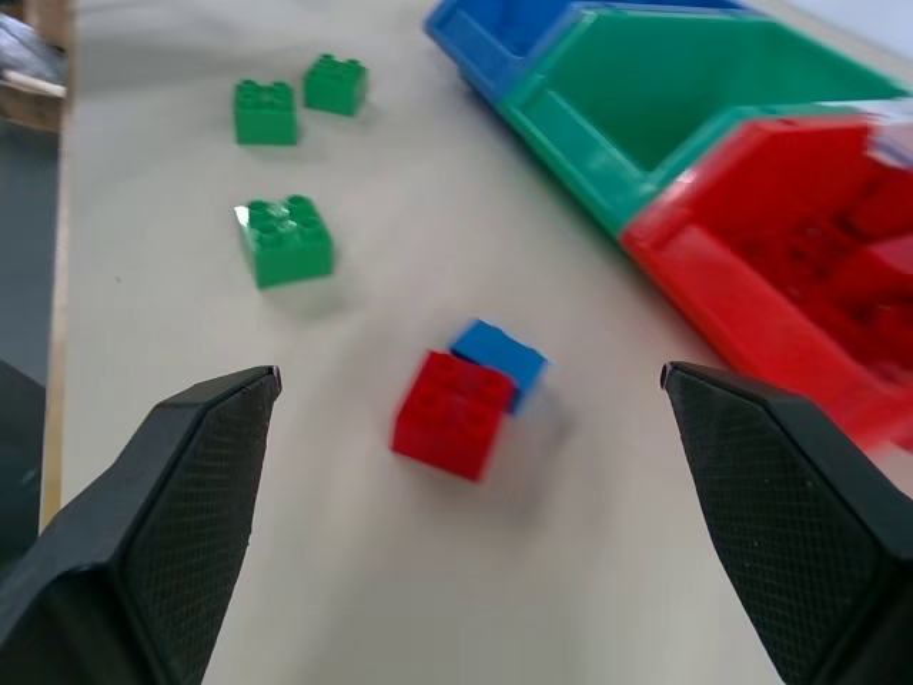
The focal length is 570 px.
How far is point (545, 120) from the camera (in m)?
0.289
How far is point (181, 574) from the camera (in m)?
0.064
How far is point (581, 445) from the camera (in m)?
0.185
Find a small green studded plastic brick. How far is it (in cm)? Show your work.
Location: (287, 239)
Endpoints: (246, 247), (325, 230)
Size in the image = √((325 - 246)² + (247 - 230)²) = 81 px
Real size ≈ 3.0 cm
Depth = focal length × real size / size in the image = 570 × 3.0 / 81 = 21.1 cm
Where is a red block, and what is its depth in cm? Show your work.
Location: (454, 407)
Endpoints: (432, 465), (471, 362)
Size in the image = √((471 - 432)² + (465 - 362)²) = 110 px
Real size ≈ 3.4 cm
Depth = focal length × real size / size in the image = 570 × 3.4 / 110 = 17.6 cm
